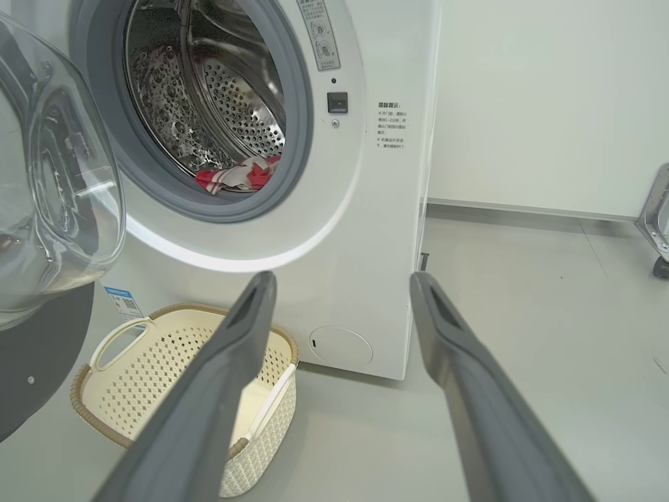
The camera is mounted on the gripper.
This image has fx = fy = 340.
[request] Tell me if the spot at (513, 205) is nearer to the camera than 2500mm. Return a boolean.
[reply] true
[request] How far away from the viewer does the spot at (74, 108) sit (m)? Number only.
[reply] 0.336
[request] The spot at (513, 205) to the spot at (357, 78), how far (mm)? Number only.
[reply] 813
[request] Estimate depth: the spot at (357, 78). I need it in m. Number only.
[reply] 0.362
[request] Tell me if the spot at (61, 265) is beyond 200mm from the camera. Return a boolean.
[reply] true
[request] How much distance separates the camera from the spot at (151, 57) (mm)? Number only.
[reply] 694
